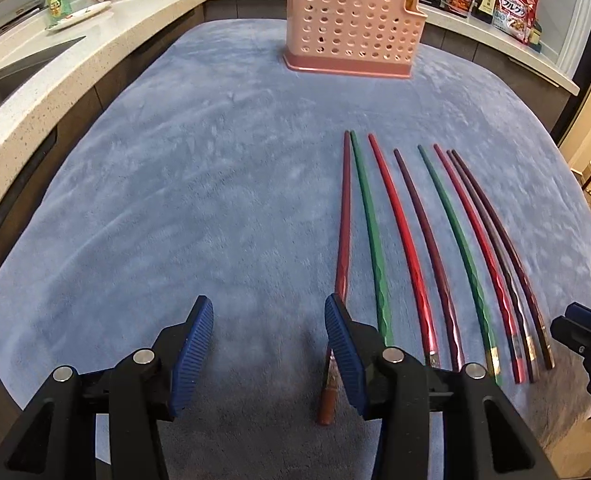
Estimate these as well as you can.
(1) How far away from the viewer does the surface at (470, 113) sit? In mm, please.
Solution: approximately 328 millimetres
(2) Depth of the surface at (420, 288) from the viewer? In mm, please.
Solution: approximately 182 millimetres
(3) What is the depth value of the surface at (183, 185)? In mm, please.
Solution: approximately 212 millimetres
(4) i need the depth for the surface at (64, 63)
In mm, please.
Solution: approximately 242 millimetres
